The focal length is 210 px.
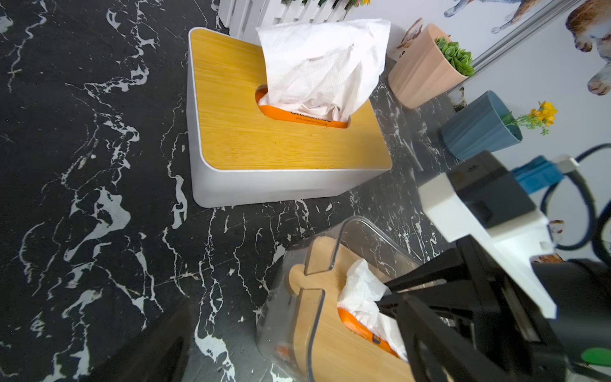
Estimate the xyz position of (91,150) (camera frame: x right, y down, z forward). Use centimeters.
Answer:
(-18.7, -3.1, 19.3)

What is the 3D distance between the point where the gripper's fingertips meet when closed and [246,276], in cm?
14.0

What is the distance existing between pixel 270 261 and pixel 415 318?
174mm

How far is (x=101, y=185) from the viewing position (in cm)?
18.7

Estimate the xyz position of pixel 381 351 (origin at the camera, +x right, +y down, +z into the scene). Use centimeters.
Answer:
(6.9, 12.9, 17.8)

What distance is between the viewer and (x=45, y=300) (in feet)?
0.49

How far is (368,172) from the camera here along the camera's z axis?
0.772 ft

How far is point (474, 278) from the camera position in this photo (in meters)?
0.17

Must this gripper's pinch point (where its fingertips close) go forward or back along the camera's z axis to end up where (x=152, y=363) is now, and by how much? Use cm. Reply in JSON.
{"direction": "back", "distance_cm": 2.4}

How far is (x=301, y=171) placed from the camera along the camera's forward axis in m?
0.18

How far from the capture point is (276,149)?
0.578 ft

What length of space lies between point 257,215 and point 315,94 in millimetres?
138

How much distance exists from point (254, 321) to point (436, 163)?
0.52 meters

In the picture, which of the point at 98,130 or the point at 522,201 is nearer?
the point at 522,201

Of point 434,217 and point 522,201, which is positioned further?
point 434,217

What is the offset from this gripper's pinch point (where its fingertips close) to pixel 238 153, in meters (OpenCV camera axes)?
(-0.045, -0.074, 0.063)

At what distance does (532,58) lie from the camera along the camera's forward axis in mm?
600

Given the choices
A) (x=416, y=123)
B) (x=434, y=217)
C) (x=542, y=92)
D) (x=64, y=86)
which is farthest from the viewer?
(x=542, y=92)

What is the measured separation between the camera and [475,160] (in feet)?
0.46

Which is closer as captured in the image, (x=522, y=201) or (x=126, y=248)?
(x=522, y=201)

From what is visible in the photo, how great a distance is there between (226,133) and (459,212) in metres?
0.17

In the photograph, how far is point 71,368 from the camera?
14.5cm

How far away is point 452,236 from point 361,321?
0.301 ft

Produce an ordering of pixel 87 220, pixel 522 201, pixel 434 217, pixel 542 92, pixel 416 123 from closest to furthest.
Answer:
pixel 522 201 < pixel 434 217 < pixel 87 220 < pixel 416 123 < pixel 542 92

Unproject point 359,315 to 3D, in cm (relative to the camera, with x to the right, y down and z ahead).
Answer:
(4.9, 9.6, 16.9)

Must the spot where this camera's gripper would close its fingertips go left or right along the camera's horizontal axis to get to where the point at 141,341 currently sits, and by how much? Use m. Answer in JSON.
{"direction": "left", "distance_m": 0.051}

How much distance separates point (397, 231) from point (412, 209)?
7.3 cm
